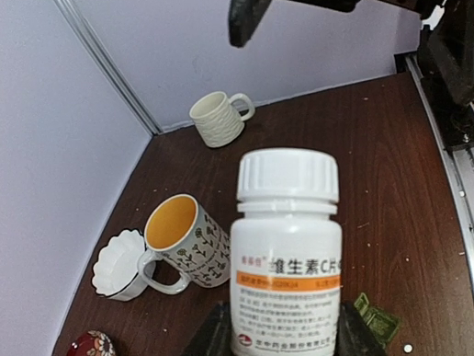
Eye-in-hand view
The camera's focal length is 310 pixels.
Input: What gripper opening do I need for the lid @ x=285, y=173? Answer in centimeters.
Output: roughly 1.3cm
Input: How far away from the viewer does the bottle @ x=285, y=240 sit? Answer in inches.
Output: roughly 2.9in
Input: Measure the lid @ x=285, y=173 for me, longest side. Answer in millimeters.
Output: roughly 28mm
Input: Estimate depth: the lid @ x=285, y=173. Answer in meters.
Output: roughly 0.080m
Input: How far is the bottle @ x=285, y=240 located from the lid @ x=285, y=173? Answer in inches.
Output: roughly 0.7in
